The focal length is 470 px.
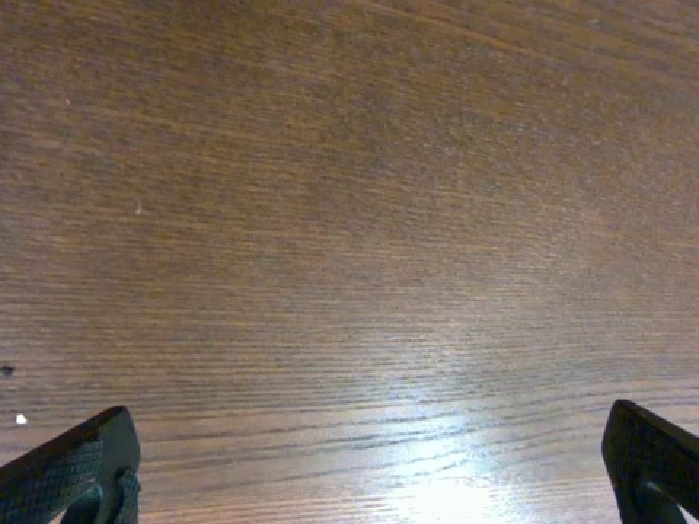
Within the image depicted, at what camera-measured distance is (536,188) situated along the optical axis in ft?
0.583

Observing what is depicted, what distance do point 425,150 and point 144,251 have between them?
0.318 feet

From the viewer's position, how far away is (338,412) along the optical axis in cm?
17.7

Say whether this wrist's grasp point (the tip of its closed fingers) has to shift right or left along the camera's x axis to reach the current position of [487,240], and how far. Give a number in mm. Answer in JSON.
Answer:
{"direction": "right", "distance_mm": 48}

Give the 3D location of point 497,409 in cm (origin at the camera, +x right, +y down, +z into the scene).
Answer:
(6.3, 6.3, 19.7)

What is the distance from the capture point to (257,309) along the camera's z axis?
0.161m

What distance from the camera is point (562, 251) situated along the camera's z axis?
0.614 ft

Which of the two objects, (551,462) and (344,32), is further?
(551,462)

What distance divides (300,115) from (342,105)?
0.046ft

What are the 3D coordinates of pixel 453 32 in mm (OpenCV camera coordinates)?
(35, -77, 156)

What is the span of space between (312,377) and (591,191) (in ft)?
0.432

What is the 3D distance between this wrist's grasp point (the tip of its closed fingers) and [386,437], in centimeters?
9.8

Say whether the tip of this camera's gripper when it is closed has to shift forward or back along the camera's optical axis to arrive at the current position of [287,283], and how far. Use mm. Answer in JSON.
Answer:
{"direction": "forward", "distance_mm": 66}

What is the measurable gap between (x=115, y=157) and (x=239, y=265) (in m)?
0.048

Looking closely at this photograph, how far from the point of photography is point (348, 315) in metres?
0.170

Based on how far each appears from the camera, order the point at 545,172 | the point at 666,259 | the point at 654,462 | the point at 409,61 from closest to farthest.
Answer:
the point at 654,462 → the point at 409,61 → the point at 545,172 → the point at 666,259

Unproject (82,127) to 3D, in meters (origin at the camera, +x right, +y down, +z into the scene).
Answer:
(-0.075, -0.038, 0.136)

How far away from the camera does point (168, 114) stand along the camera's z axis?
0.462ft

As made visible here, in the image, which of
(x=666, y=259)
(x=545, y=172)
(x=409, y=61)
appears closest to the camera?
(x=409, y=61)

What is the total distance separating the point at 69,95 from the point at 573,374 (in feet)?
0.696

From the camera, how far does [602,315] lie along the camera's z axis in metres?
0.200

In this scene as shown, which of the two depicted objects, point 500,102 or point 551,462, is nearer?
point 500,102

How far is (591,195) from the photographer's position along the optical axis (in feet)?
0.607

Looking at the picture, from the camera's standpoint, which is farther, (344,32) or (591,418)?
(591,418)

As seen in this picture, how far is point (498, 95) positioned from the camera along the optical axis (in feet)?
0.543

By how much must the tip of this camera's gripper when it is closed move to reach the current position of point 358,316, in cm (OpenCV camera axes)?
(-0.1, -1.4, 7.6)

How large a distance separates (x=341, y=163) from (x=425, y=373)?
87 millimetres
